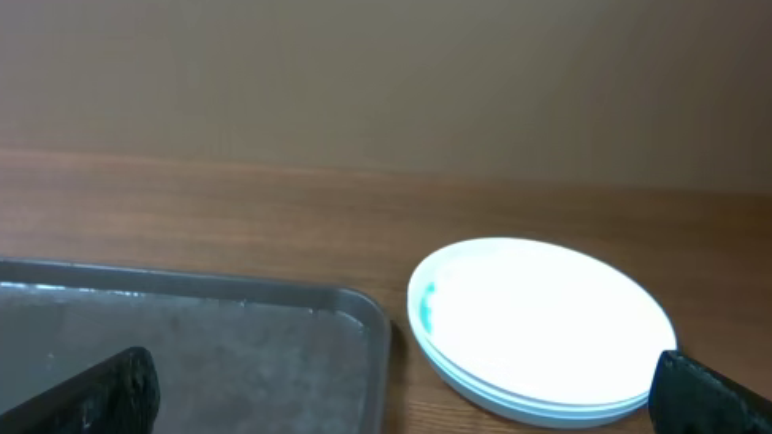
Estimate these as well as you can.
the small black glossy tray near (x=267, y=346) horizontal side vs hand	left
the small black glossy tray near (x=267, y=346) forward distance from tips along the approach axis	0.202 m
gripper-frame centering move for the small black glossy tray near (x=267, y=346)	0.096 m left, 0.176 m down
